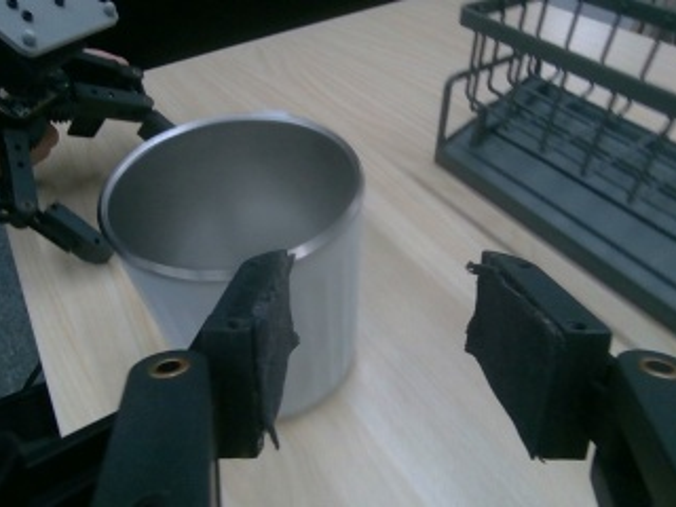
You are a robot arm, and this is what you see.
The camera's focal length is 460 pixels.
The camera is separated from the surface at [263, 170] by 19 cm.
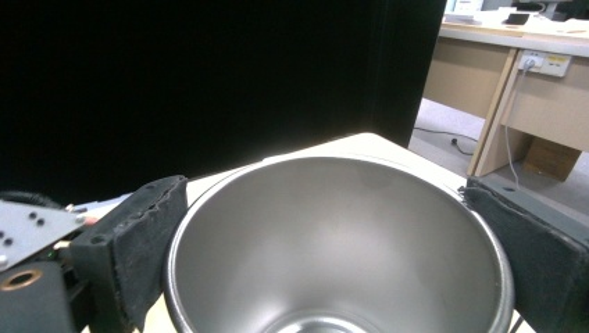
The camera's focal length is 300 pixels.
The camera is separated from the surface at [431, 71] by 171 cm.
